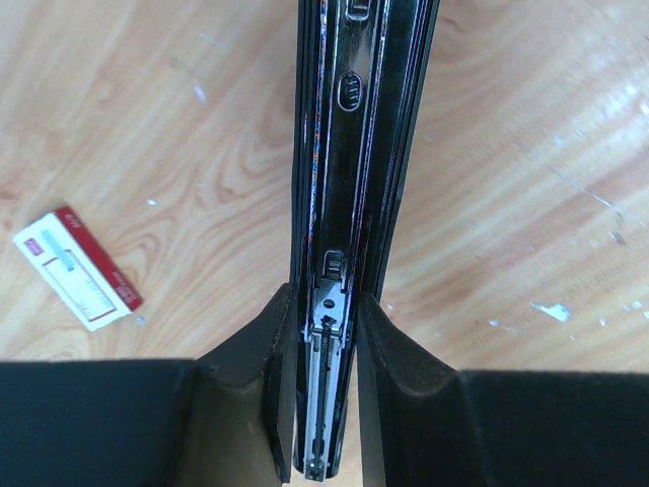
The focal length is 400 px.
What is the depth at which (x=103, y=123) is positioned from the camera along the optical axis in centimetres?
19.1

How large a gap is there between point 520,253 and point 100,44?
210 mm

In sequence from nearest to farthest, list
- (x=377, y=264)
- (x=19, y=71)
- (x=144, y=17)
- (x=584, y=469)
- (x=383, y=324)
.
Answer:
(x=584, y=469)
(x=383, y=324)
(x=377, y=264)
(x=144, y=17)
(x=19, y=71)

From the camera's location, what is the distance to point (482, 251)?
0.180 metres

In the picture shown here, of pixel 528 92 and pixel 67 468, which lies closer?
pixel 67 468

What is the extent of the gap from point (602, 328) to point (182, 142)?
217 mm

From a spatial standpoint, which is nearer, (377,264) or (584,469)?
(584,469)

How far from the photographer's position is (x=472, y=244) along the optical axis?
18.0 cm

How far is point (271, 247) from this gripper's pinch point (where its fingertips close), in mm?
64

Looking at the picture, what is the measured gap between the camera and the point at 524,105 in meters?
0.151

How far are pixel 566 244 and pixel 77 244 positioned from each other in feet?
0.804

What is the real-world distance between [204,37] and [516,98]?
129mm

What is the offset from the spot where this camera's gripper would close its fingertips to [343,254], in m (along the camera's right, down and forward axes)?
(0.005, -0.016, -0.021)

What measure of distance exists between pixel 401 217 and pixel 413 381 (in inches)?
4.78

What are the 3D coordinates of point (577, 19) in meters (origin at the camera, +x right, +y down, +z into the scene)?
(0.086, -0.079, 0.136)

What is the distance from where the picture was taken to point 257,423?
6.2 centimetres

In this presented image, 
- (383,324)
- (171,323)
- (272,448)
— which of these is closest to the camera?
(272,448)

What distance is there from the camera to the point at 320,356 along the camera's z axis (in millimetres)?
144

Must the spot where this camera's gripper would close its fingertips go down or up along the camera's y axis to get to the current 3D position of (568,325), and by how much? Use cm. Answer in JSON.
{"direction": "down", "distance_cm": 1.9}

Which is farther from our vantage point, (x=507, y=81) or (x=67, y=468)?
(x=507, y=81)

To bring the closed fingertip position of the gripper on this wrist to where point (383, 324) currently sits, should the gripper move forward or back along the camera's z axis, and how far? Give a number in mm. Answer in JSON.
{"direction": "back", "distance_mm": 43}

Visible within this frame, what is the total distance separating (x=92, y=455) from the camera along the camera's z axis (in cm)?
2.9

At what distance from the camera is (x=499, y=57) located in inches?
5.73

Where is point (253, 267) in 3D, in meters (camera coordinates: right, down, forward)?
(-0.041, 0.011, 0.210)

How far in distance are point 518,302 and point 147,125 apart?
0.642 feet

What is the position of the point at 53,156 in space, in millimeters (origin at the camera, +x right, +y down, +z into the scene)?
(-146, -47, 206)

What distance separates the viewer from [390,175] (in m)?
0.115
